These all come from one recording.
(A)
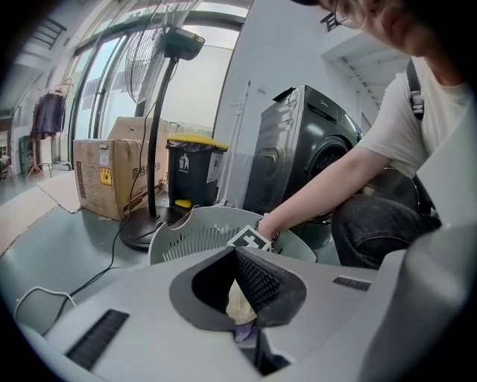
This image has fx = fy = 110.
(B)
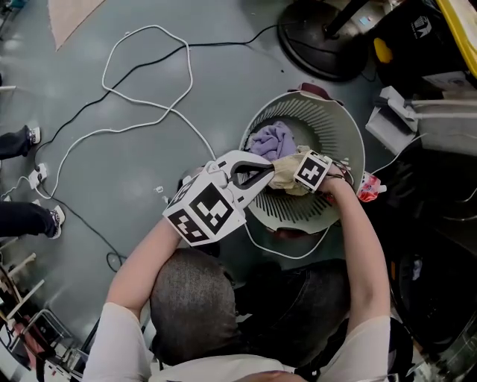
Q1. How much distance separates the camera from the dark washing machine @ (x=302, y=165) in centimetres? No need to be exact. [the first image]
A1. About 42 centimeters from the camera.

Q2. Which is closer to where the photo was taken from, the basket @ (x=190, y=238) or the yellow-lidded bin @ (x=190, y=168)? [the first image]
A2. The basket is closer.

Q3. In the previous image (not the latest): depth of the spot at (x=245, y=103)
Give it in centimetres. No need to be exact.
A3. Looks like 58 centimeters.

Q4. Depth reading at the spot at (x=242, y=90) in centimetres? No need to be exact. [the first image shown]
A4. Maybe 88 centimeters.

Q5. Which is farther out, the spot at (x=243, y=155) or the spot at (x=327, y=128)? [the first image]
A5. The spot at (x=243, y=155) sits farther back.

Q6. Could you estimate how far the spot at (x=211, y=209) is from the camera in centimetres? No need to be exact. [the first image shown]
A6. 35 centimeters.

